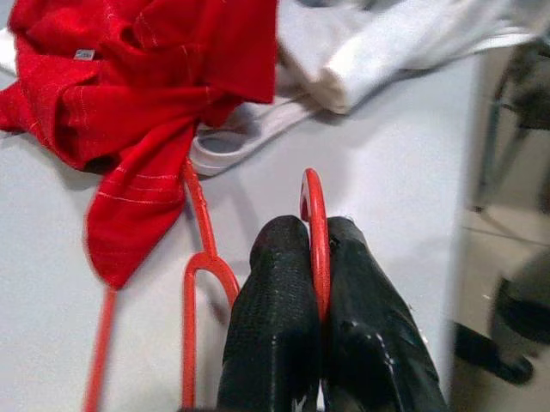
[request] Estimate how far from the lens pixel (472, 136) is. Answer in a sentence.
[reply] Pixel (472, 136) is at a depth of 19.3 cm.
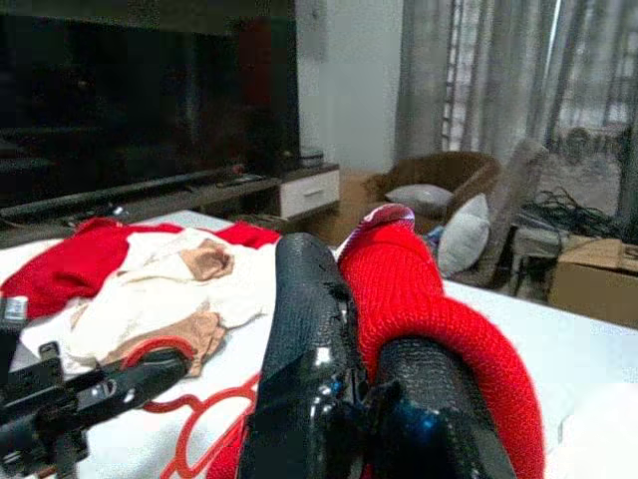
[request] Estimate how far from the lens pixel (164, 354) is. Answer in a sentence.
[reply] Pixel (164, 354) is at a depth of 27.7 cm.
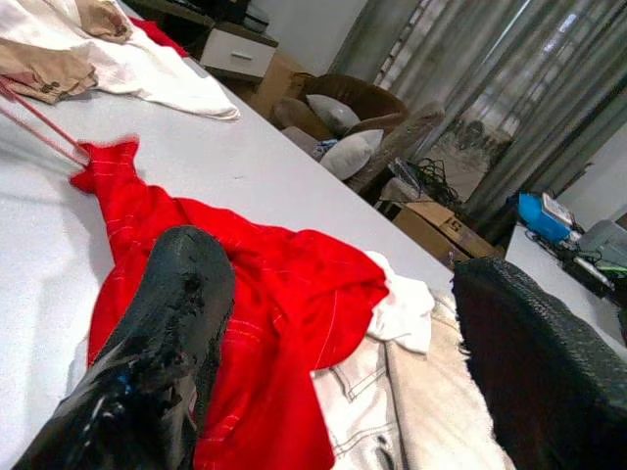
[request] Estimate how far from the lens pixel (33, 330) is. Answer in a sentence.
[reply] Pixel (33, 330) is at a depth of 29.3 cm.
